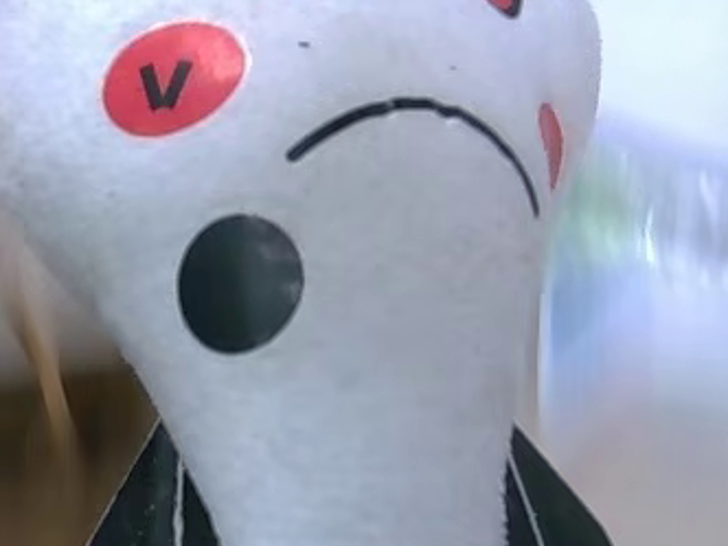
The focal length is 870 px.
How far from the camera would you say the spot at x=470, y=237 is? ~0.064 metres
Estimate how far the spot at x=345, y=101 lies from the spot at x=91, y=277 in the physical scene. ~0.023 metres
What's the distance to the spot at x=178, y=126 from the camera position? ~0.059 metres
depth from camera for the spot at x=44, y=176 ~0.062 metres
